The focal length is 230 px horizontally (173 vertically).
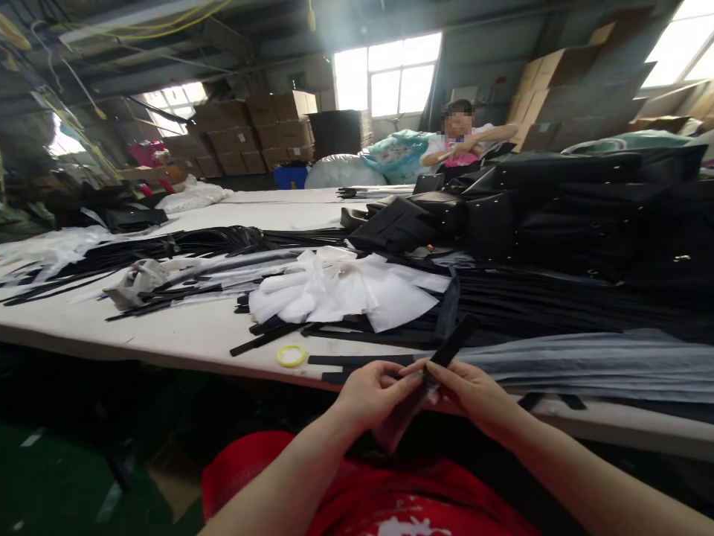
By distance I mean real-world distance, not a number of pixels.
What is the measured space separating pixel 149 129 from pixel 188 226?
800.3 centimetres

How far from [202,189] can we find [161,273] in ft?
3.665

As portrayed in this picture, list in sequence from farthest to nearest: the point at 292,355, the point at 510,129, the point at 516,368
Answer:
1. the point at 510,129
2. the point at 292,355
3. the point at 516,368

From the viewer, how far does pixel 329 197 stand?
1526mm

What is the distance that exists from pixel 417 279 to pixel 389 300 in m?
0.120

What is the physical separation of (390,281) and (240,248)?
0.659 m

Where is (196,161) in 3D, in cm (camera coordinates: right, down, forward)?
(-385.1, -338.3, 522.5)

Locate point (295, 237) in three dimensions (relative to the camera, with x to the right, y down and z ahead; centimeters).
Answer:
(-26.8, -17.3, 98.0)

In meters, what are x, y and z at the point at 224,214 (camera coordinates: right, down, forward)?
(-0.821, -0.438, 1.362)

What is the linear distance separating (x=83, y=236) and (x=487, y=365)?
5.915ft

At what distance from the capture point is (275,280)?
0.636 m

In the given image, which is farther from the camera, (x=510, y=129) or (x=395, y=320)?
(x=510, y=129)

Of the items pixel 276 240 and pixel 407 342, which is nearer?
pixel 407 342

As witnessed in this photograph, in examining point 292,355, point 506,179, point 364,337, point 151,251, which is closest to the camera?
point 292,355

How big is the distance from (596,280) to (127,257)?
1666mm

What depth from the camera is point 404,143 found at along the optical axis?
8.599 ft

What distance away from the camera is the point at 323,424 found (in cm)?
27.1

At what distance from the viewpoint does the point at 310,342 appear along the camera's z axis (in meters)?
0.526

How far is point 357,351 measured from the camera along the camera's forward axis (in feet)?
1.640

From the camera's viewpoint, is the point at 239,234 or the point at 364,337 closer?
the point at 364,337

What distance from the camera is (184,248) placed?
92.4 cm

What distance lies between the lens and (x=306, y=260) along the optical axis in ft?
2.137

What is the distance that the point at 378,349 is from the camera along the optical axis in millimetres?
505
